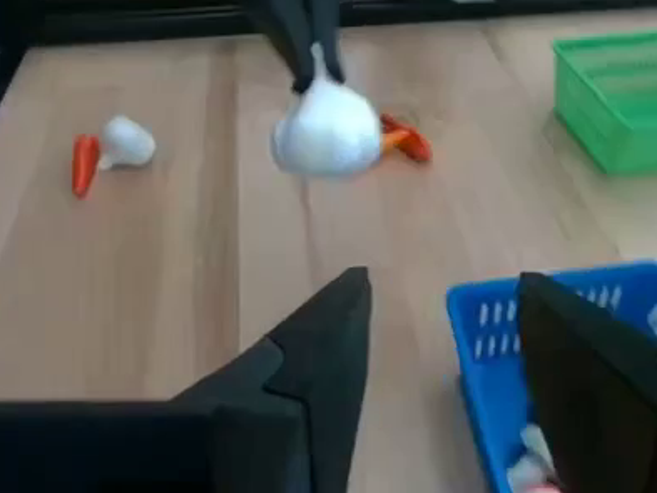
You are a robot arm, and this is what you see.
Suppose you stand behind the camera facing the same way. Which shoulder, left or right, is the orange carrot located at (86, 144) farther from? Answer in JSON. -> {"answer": "right"}
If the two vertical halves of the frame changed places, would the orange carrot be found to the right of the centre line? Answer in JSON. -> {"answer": "yes"}
